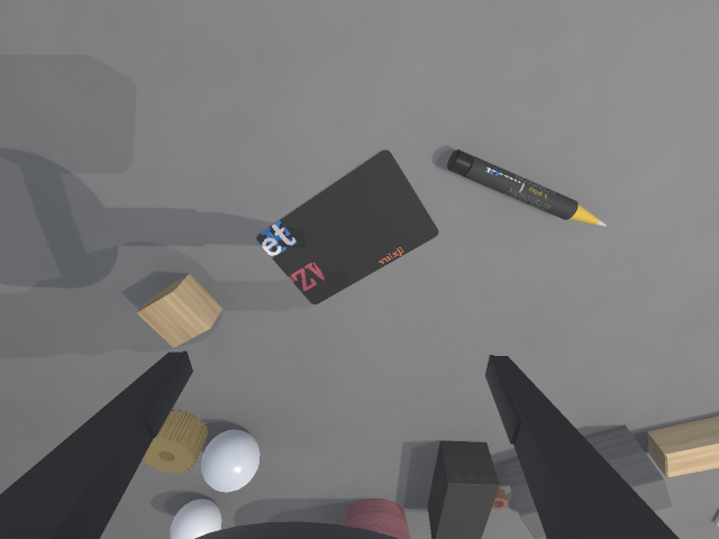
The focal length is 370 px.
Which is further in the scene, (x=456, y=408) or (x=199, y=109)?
(x=456, y=408)

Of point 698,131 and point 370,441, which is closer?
point 698,131

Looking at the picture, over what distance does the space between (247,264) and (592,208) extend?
187mm

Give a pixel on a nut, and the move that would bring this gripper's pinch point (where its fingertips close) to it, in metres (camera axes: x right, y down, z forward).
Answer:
(500,500), offset (0.123, 0.156, 0.173)

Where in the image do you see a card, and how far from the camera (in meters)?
(349, 229), 0.197 meters

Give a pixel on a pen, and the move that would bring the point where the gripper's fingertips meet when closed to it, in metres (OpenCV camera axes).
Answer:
(518, 188), offset (0.083, -0.071, 0.048)

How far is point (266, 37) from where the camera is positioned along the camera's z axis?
157 millimetres

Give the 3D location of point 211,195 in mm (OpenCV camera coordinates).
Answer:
(-77, -38, 191)

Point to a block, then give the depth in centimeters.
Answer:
[181, 311], 20.3 centimeters

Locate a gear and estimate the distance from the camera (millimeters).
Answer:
(176, 442), 252 millimeters

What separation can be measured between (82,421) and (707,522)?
529 mm

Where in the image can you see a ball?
(230, 460)

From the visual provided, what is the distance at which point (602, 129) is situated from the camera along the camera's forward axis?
17.1 cm

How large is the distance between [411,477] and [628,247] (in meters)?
0.234

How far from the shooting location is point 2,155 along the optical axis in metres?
0.184

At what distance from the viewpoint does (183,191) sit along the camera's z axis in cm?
19.0

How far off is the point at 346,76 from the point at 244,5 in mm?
49

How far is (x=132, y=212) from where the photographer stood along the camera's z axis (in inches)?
7.75

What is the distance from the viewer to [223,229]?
0.200m

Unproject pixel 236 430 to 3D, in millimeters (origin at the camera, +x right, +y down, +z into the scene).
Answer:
(-90, 118, 269)

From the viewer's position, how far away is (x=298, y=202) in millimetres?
192

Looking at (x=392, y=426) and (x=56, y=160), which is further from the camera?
(x=392, y=426)

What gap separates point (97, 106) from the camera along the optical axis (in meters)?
0.172
